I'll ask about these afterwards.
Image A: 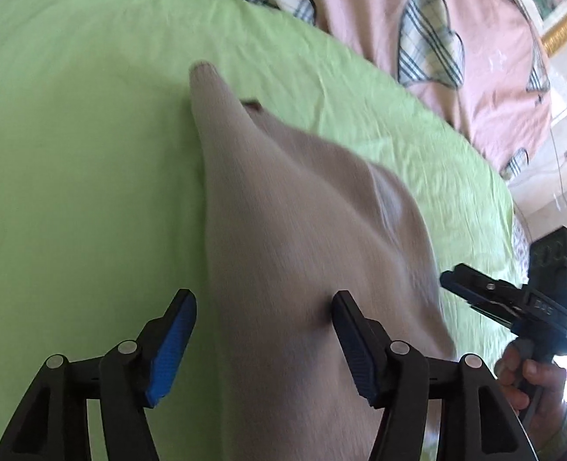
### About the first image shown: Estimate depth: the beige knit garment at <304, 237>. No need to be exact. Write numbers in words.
one hundred thirty-nine millimetres

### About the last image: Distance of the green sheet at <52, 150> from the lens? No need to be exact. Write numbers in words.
one hundred twenty-five millimetres

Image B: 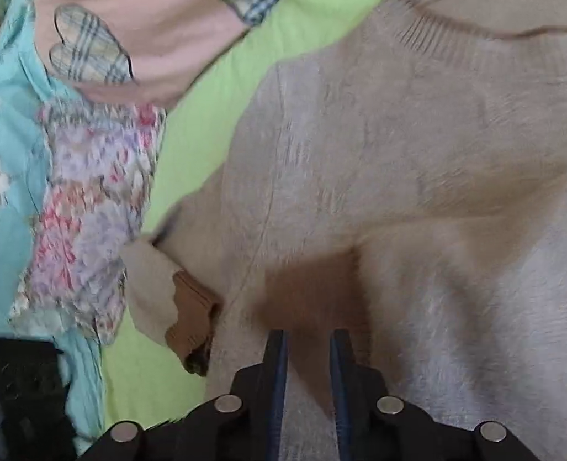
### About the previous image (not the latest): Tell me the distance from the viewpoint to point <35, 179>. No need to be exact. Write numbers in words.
one hundred fourteen millimetres

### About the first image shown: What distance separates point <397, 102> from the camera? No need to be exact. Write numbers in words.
three hundred eighty-seven millimetres

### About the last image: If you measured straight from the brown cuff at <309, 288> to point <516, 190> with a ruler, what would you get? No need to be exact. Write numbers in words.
one hundred sixteen millimetres

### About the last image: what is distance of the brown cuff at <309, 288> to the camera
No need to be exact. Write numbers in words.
one hundred eighty-one millimetres

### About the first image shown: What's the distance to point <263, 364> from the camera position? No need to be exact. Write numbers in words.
one hundred nine millimetres

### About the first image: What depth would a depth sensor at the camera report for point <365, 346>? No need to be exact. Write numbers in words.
eighty-three millimetres

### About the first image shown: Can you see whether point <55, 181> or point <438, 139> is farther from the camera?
point <438, 139>

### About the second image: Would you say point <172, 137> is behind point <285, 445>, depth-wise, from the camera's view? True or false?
true

